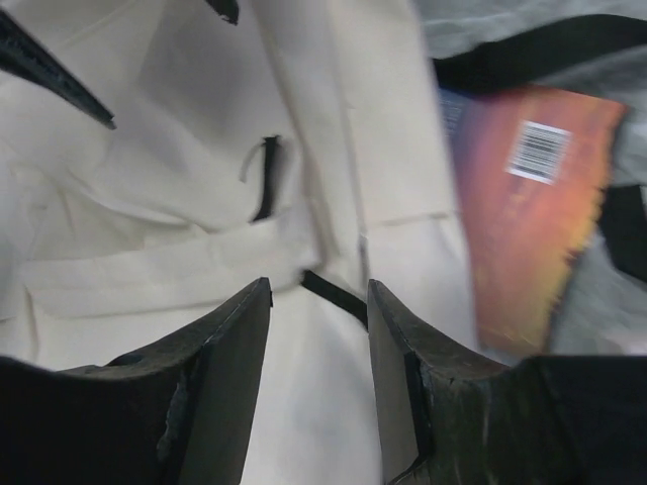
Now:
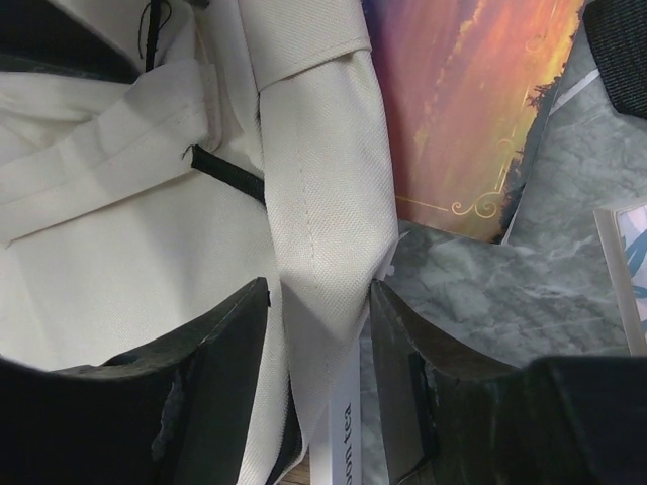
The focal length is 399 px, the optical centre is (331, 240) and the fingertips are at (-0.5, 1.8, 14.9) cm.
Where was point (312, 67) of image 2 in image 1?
[412, 221]
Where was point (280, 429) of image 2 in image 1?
out of view
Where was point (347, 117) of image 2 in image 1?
[440, 263]
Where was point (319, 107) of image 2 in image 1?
[417, 252]
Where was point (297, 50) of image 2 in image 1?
[398, 206]
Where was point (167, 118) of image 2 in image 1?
[277, 244]
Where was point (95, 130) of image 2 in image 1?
[208, 245]
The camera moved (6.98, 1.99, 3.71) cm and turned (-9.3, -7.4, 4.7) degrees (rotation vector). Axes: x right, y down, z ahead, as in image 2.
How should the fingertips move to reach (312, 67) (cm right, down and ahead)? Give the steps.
In image 1: (412, 221)
Lens distortion: small
Without the rotation = (412, 221) rotated by (9.3, 7.4, -4.7) degrees = (465, 144)
Disparity in x = 465 - 312 = 153 px
Pixels from centre = 465 - 331 = 134 px
Depth = (focal length · move right - pixels from centre · move ahead) / disparity = (399 · 6.98 - 134 · 3.71) / 153 = (2785.02 - 497.14) / 153 = 2287.88 / 153 = 15.0 cm
Right of the camera = (x - centre x) · depth / focal length = (312 - 331) · 15.0 / 399 = -0.7 cm
Down from the camera = (y - centre y) · depth / focal length = (67 - 240) · 15.0 / 399 = -6.5 cm
Offset = (right, down, depth) - fingertips = (-0.7, -6.5, 15.0) - (-0.5, 1.8, 14.9) = (-0.2, -8.3, 0.1) cm
Between the fingers? no
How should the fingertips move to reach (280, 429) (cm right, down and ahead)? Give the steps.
In image 1: out of view, so can't triangulate
Estimated depth ≈ 15.0 cm
Right of the camera = (x - centre x) · depth / focal length = (280 - 331) · 15.0 / 399 = -1.9 cm
Down from the camera = (y - centre y) · depth / focal length = (429 - 240) · 15.0 / 399 = 7.1 cm
Offset = (right, down, depth) - fingertips = (-1.9, 7.1, 15.0) - (-0.5, 1.8, 14.9) = (-1.4, 5.3, 0.1) cm
Between the fingers? no
